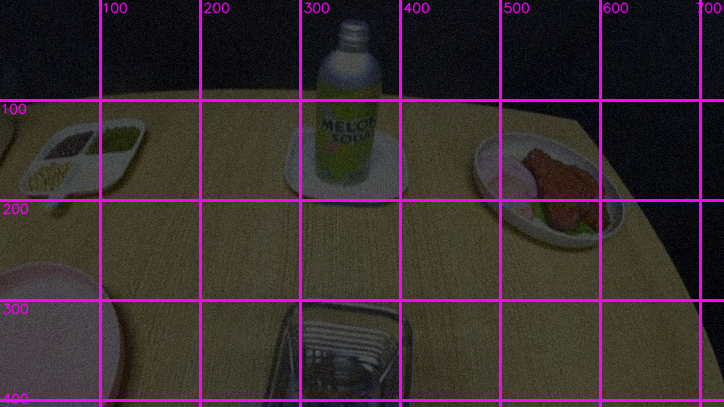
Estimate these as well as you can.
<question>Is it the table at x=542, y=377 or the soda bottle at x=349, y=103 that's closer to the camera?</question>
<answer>The table.</answer>
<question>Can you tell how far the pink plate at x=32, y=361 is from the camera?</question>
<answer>250 millimetres.</answer>
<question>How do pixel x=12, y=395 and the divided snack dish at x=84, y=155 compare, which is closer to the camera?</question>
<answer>Pixel x=12, y=395.</answer>
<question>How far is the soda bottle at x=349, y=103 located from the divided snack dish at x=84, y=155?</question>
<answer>349 millimetres.</answer>
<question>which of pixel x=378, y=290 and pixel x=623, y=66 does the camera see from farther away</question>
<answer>Pixel x=623, y=66.</answer>
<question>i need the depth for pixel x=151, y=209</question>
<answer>417 millimetres.</answer>
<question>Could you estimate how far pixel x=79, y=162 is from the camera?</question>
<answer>450 millimetres.</answer>
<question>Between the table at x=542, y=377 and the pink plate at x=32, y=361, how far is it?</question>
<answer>428 millimetres.</answer>
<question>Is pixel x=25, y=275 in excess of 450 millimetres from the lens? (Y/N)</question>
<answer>N.</answer>
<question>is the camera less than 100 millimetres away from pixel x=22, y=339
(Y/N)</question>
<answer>N.</answer>
